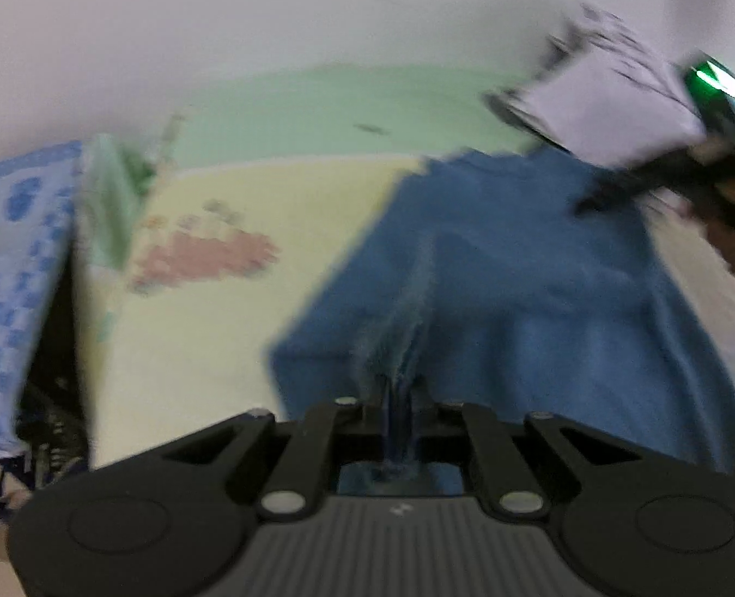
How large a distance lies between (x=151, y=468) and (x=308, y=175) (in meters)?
0.37

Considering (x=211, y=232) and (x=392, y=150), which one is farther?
(x=392, y=150)

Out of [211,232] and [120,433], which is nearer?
[120,433]

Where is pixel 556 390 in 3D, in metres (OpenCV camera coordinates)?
(0.134, 0.067, 0.264)

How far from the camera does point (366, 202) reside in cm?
37.8

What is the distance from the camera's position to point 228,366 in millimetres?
271

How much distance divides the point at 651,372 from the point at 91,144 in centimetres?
69.9

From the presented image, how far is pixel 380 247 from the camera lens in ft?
1.05

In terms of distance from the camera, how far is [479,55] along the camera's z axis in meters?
0.56

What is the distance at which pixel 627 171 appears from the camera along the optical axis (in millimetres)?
253

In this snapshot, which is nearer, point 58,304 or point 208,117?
point 58,304

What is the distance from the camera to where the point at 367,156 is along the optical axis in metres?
0.42

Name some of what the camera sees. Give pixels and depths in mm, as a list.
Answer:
- yellow-and-green bedsheet (217, 315): 295 mm

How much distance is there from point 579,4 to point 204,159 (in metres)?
0.62

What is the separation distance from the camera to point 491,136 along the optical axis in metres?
0.48

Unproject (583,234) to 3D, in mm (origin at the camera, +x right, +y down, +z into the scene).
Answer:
(213, -63, 360)

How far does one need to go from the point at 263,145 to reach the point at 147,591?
0.45 metres

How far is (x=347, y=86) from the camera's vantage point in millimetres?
520
